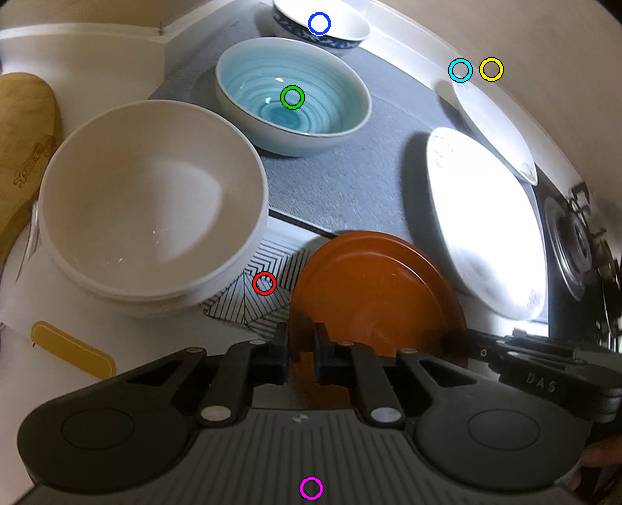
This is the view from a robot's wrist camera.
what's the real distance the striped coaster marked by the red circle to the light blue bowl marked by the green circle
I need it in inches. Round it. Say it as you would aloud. Seven inches
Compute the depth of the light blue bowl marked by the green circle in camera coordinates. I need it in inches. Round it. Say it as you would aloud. Ten inches
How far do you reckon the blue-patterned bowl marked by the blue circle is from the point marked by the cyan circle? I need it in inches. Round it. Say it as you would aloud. Twelve inches
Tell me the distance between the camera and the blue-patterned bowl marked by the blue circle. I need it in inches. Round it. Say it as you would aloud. Twelve inches
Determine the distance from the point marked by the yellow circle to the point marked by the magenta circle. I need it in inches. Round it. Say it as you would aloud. Twenty-six inches
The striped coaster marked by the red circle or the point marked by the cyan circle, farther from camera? The point marked by the cyan circle
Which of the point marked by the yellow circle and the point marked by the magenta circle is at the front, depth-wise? The point marked by the magenta circle
